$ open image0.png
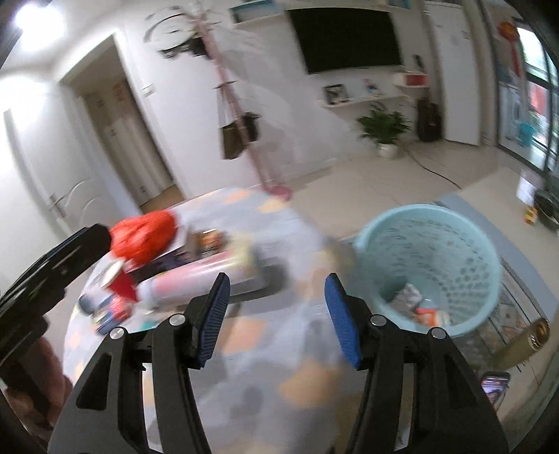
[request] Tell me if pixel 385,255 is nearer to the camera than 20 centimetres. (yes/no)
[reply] No
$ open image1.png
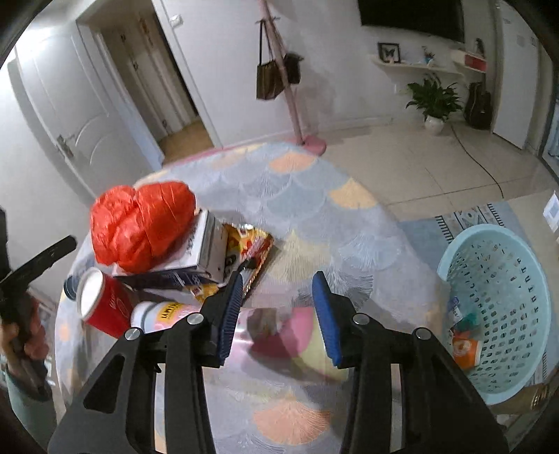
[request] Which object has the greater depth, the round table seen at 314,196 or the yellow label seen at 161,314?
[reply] round table
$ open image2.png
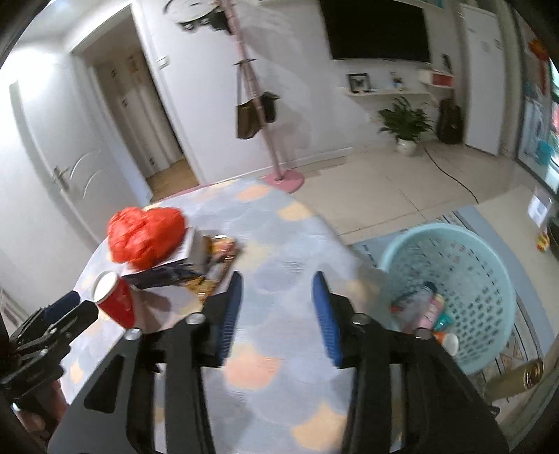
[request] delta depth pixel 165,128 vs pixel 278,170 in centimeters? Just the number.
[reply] 112
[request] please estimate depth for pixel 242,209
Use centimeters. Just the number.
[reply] 34
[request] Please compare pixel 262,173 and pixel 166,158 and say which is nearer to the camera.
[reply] pixel 262,173
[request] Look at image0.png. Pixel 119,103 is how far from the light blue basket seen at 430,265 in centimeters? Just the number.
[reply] 373
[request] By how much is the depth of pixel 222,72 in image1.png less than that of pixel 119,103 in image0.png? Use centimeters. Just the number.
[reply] 86
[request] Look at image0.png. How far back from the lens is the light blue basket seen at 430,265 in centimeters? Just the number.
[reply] 41
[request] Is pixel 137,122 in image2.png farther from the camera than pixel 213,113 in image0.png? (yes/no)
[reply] Yes
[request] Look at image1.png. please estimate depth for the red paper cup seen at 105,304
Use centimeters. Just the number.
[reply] 13
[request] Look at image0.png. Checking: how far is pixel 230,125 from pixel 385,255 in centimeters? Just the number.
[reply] 136
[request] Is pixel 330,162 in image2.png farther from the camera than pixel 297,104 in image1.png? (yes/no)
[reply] Yes
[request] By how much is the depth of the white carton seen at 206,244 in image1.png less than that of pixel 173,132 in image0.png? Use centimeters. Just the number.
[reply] 134
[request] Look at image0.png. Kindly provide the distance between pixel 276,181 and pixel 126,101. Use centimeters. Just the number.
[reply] 275
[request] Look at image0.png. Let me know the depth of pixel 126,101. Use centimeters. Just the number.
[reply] 223
